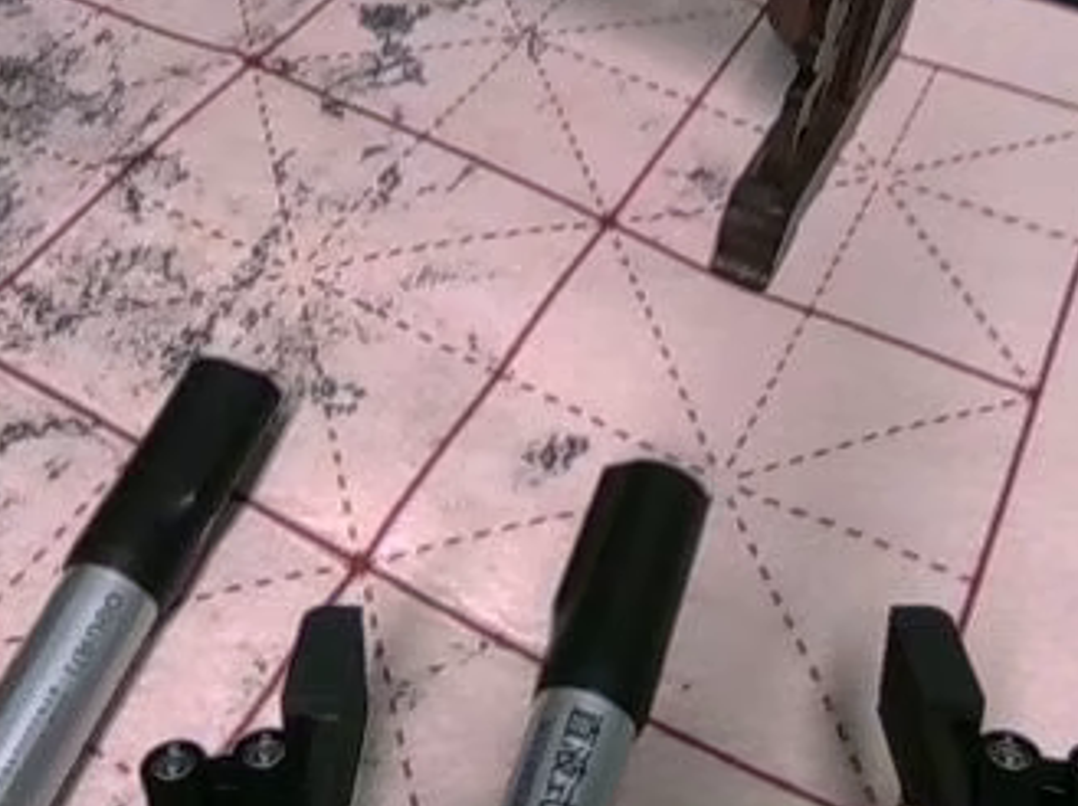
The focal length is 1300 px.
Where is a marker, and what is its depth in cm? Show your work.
Pixel: (139, 552)
Endpoints: (2, 683), (89, 736)
Apparent size = √((89 - 2)² + (736 - 683)²) = 102 px
Actual size ≈ 1.6 cm
Distance = focal length · actual size / apparent size = 1300 · 1.6 / 102 = 20.4 cm
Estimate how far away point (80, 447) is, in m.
0.24
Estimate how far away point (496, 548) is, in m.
0.23
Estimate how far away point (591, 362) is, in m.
0.27
